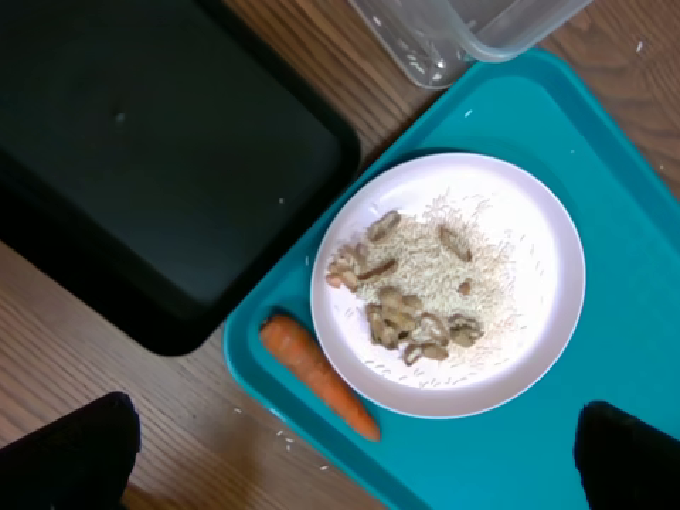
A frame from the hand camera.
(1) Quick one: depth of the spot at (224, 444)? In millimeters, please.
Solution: 351 mm
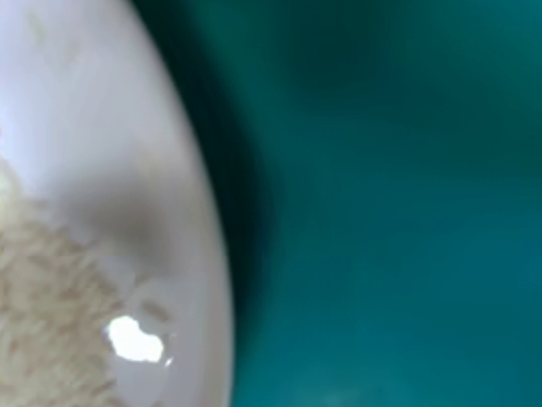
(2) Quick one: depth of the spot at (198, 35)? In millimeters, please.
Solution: 117 mm
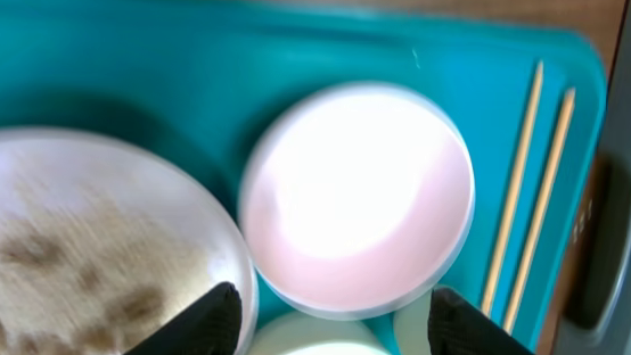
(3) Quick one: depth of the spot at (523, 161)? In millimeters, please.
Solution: 241 mm
